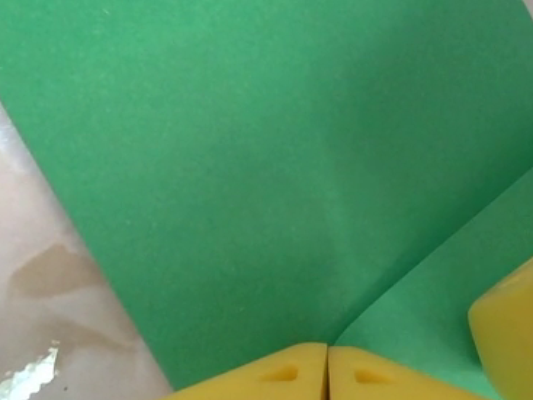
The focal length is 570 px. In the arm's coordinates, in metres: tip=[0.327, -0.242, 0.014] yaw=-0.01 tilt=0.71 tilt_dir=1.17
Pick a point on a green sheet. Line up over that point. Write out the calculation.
Green sheet: at (250, 29)
Going straight down, the gripper lands at: (327, 373)
Offset right in the picture ~ -0.015 m
Offset up in the picture ~ 0.058 m
Picture right, in the arm's axes = (cos(yaw), sin(yaw)) = (cos(-0.01), sin(-0.01)) = (1.000, -0.010)
Picture up, in the arm's axes = (-sin(yaw), cos(yaw)) = (0.010, 1.000)
Move = offset right * picture right + offset up * picture up = -0.015 * (1.000, -0.010) + 0.058 * (0.010, 1.000) = (-0.014, 0.058) m
Goal = tip + move = (0.327, -0.242) + (-0.014, 0.058) = (0.313, -0.184) m
Length of the move = sqrt((-0.014)**2 + 0.058**2) = 0.060 m
Lined up already (within 0.02 m)? 0.060 >= 0.02, so no
